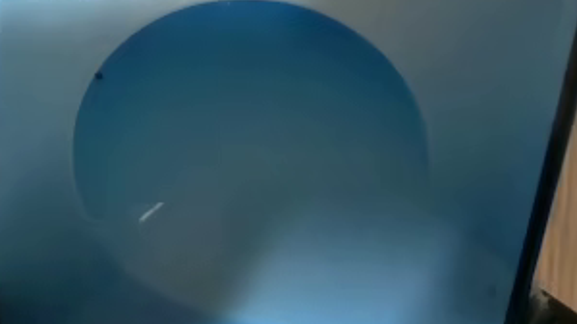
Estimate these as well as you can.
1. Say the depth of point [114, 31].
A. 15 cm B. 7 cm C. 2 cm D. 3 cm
B
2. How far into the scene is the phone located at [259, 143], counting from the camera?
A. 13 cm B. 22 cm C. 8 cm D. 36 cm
C
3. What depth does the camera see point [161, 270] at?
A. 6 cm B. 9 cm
B
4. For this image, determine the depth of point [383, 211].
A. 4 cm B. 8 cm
B
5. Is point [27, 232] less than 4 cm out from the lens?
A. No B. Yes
A
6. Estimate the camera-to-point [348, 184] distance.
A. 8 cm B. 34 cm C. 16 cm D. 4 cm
A
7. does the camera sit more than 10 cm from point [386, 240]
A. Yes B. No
B
